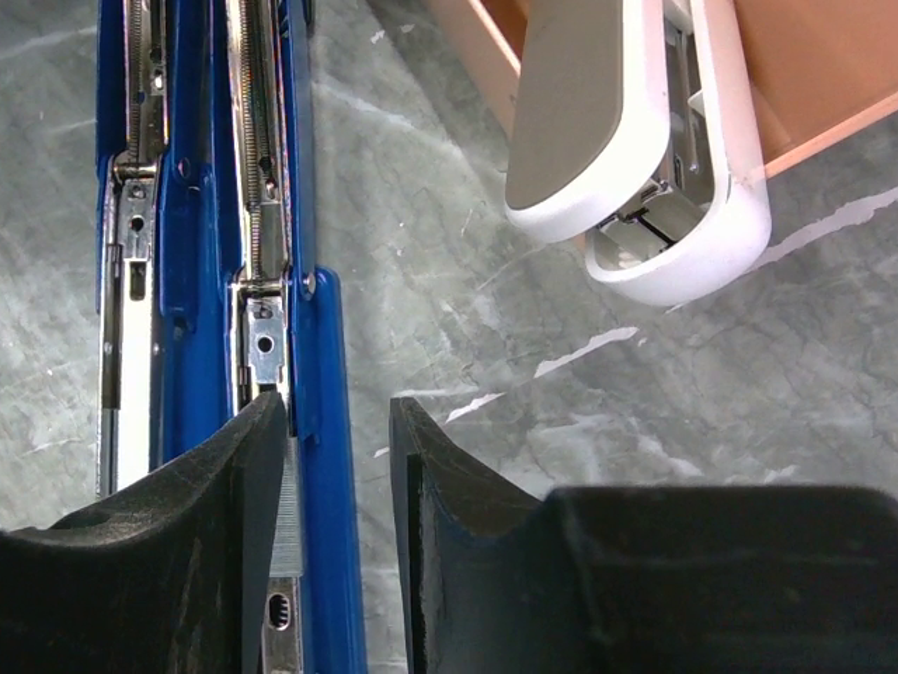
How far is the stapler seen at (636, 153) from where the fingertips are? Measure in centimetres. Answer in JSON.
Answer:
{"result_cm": 9}
